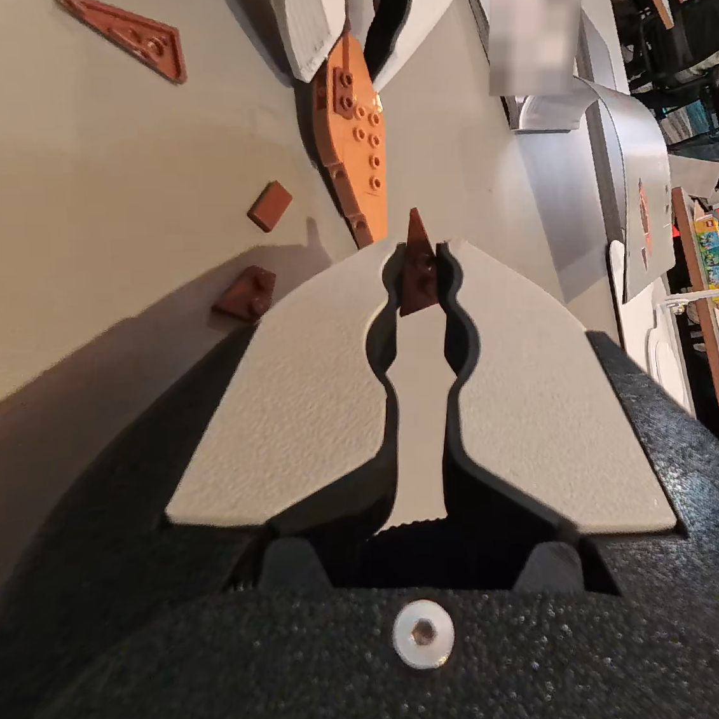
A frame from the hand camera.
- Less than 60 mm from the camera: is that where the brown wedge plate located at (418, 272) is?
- No.
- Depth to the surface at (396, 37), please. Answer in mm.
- About 161 mm.
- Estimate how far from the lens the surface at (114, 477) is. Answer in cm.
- 7.6 cm, roughly.
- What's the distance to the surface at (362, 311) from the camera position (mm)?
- 100 mm or so.
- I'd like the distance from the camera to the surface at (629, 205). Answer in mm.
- 268 mm.
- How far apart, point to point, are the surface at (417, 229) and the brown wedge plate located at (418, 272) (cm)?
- roughly 1.3 cm
